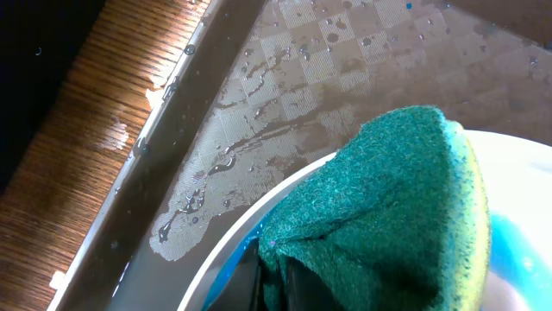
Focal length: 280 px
Judging from the image, how far is point <179, 218> from point <490, 176>? Answer in cm. Roughly is fine. Just the number.
Answer: 11
How long would a straight line from point <459, 221> to point <116, 96> be? Answer in cm. Roughly is fine. Just the number.
Answer: 13
Check: point <176, 191> nearer than 5 centimeters to camera?
Answer: no
Give an estimate of the distance between point <511, 167> and point <114, 92>. Answer in cm. Roughly is fine. Just the number.
Answer: 15
Which is nearer in depth, point <116, 96> or point <459, 221>?
Answer: point <459, 221>
How far away from the viewer does point <114, 92> sit? Answer in cm. Roughly is fine. Just the number.
Answer: 11
Depth reading at point <490, 176>? Answer in cm. Roughly is fine. Just the number.
Answer: 9
Is point <179, 218> located more distant from the camera compared to point <511, 167>?
Answer: yes
